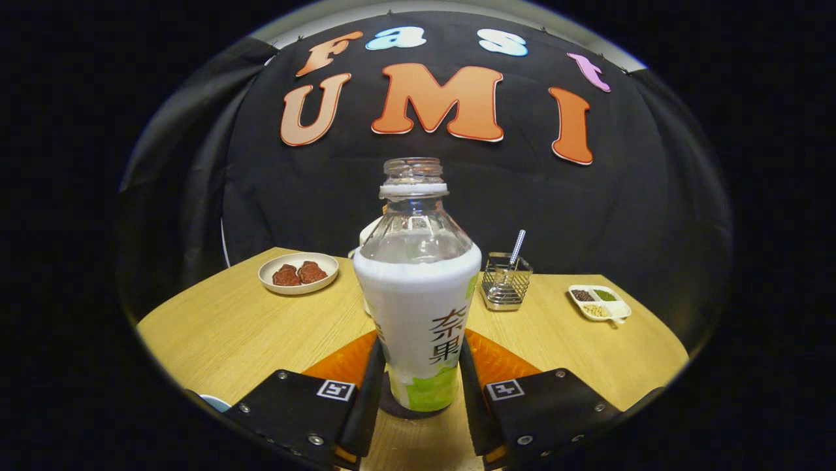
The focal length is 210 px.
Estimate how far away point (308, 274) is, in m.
0.394
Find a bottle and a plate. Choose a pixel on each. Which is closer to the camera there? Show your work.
Bottle: pixel (419, 256), depth ≈ 8.3 cm
Plate: pixel (329, 265), depth ≈ 44.6 cm
Compare the depths: 8.3 < 44.6
Closer: bottle
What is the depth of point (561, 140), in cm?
41.8
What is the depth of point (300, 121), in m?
0.507
